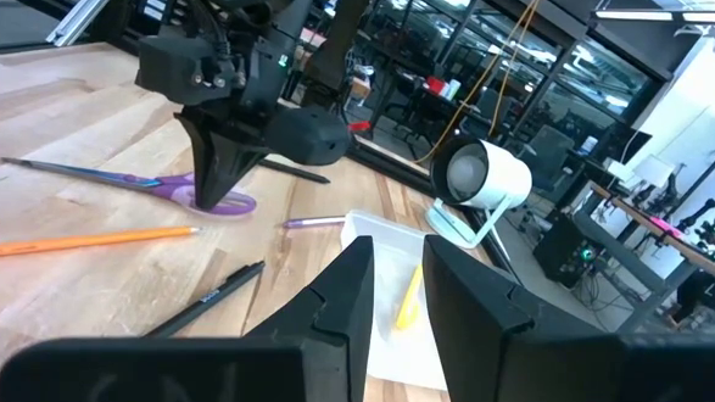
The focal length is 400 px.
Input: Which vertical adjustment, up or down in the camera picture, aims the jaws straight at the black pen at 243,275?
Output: down
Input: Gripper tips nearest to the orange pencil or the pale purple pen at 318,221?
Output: the orange pencil
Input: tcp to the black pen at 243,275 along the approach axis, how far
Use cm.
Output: 19.0cm
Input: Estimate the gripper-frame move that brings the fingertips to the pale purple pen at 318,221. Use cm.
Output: left: 7.5cm; down: 15.0cm; forward: 34.6cm
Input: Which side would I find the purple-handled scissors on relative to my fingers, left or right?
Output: left
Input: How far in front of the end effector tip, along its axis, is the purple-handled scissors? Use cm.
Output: 26.5cm
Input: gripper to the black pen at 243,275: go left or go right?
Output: left
